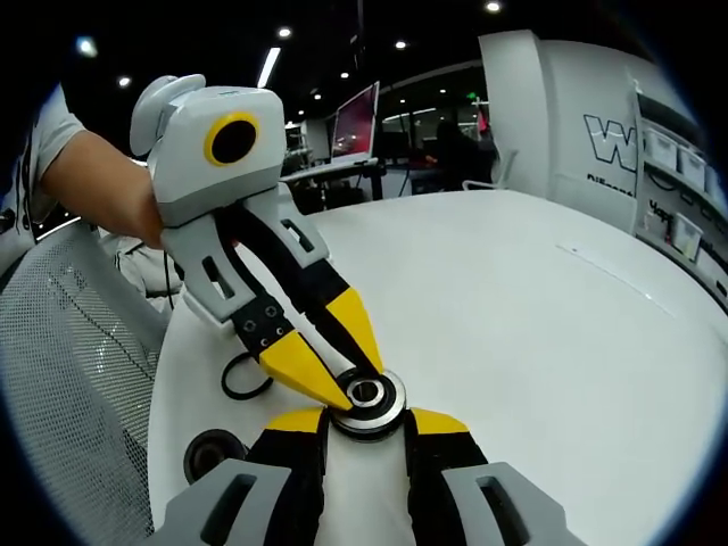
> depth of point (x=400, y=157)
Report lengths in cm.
The depth is 235.0 centimeters.
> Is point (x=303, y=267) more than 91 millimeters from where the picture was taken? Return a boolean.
True
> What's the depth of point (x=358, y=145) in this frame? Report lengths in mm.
Roughly 601 millimeters.
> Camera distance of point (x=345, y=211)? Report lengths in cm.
I'd say 56.3 centimeters.
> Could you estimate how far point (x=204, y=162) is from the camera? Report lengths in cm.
7.0 centimeters, roughly.
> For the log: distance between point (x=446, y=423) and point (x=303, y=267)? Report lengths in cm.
I get 10.1 centimeters.
